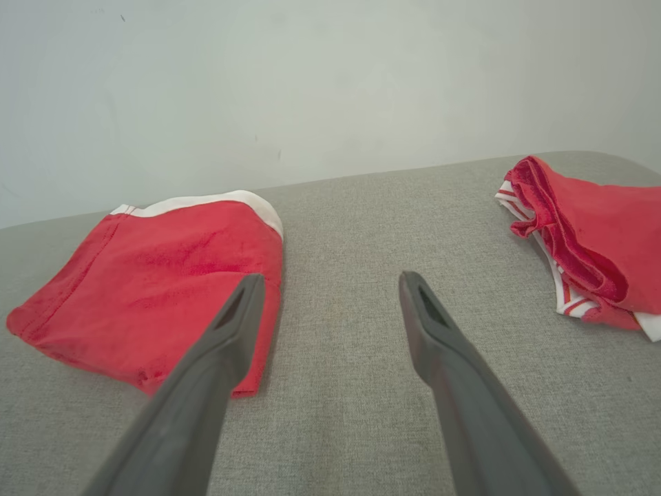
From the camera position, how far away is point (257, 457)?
16.7 cm

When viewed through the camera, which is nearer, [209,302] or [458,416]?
[458,416]

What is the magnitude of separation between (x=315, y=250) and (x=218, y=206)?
0.09m

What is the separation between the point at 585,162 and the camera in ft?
1.37

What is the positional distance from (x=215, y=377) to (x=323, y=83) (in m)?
0.57

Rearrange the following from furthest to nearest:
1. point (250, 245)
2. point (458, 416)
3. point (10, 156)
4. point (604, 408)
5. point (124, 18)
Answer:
point (10, 156)
point (124, 18)
point (250, 245)
point (604, 408)
point (458, 416)

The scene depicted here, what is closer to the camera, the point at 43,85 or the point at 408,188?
the point at 408,188

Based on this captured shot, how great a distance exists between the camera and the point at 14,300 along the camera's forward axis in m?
0.31

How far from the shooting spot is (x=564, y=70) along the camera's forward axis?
1.711ft

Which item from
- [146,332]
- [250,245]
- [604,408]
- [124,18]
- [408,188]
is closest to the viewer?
[604,408]

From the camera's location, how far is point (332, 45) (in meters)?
0.53

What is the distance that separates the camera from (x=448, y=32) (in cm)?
51.2

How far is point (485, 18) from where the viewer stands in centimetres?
49.9

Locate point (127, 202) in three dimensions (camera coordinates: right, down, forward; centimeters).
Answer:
(-40.0, -9.0, 68.8)

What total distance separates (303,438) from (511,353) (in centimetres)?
12.7

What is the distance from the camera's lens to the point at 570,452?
0.14 meters

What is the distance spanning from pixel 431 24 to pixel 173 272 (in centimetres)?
50.5

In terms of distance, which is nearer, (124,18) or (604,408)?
(604,408)

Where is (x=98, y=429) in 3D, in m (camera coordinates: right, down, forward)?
(-0.138, 0.108, 0.194)

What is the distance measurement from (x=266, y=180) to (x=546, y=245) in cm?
50.8

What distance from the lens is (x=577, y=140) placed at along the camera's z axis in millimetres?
568

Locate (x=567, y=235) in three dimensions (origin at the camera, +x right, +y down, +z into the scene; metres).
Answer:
(0.156, -0.008, 0.216)

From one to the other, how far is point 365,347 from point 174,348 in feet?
0.36
